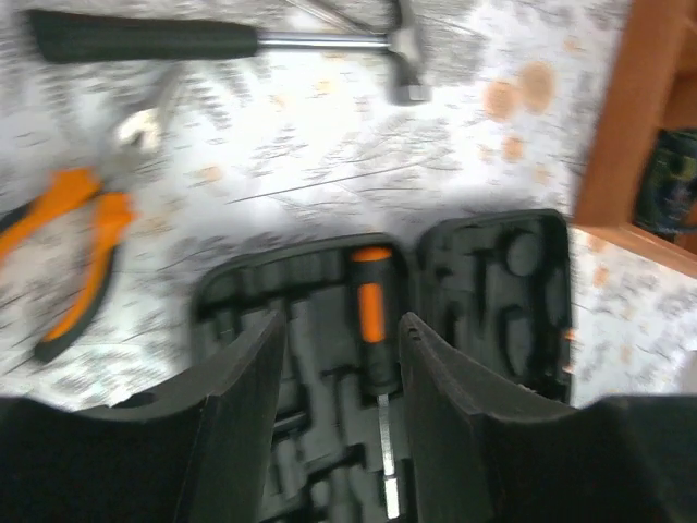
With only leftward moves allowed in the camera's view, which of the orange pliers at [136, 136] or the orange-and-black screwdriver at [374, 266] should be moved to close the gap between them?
the orange-and-black screwdriver
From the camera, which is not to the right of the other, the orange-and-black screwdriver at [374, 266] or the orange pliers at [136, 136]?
the orange pliers
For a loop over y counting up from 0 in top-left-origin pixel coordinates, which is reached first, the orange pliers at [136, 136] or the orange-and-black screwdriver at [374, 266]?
the orange pliers
